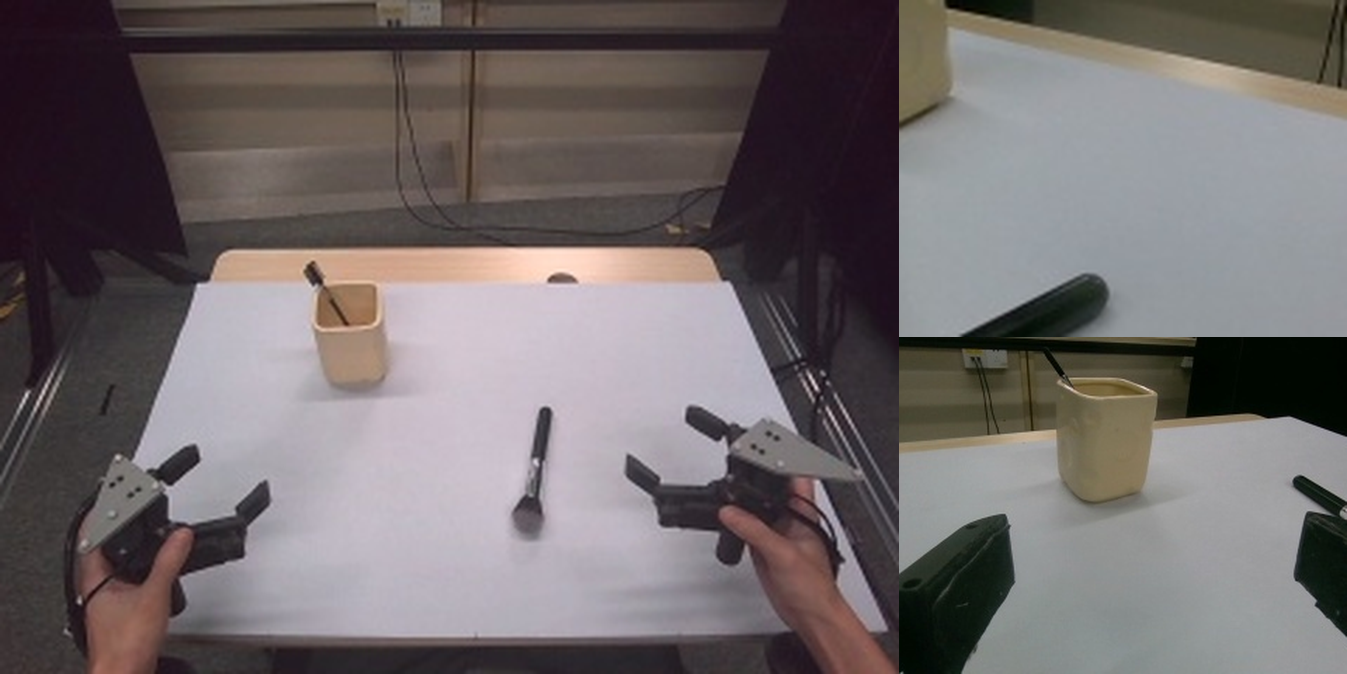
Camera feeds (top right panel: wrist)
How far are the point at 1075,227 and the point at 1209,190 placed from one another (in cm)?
7.8

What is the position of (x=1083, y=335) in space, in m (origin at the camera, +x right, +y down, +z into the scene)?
(-0.016, 0.066, 0.253)

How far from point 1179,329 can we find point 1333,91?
0.325 metres

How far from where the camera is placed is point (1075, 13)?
69.08 inches

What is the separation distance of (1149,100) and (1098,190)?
0.126 m

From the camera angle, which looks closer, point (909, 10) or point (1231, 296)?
point (1231, 296)

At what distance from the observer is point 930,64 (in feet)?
1.386

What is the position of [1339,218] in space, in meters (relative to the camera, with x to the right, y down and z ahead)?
(0.105, 0.025, 0.328)

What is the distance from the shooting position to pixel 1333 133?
1.345 feet

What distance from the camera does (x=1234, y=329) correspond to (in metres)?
0.258

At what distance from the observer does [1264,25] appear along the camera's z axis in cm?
152.7

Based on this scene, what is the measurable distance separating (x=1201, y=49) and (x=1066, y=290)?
1.429 meters

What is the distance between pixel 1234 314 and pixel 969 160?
7.31 inches

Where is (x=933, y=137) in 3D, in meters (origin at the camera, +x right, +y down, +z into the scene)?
(-0.120, -0.020, 0.405)

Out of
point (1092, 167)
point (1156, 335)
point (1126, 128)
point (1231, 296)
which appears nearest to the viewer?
point (1156, 335)

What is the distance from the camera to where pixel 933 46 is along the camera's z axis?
0.420 meters

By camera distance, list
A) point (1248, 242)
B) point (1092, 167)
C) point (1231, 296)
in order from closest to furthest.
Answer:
point (1231, 296)
point (1248, 242)
point (1092, 167)

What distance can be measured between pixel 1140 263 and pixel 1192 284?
26mm

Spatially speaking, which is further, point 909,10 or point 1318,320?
point 909,10

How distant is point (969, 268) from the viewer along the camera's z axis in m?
0.289

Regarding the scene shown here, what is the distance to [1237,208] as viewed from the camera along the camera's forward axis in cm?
33.4

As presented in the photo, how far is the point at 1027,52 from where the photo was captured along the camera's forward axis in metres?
0.542

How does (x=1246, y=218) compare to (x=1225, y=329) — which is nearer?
(x=1225, y=329)
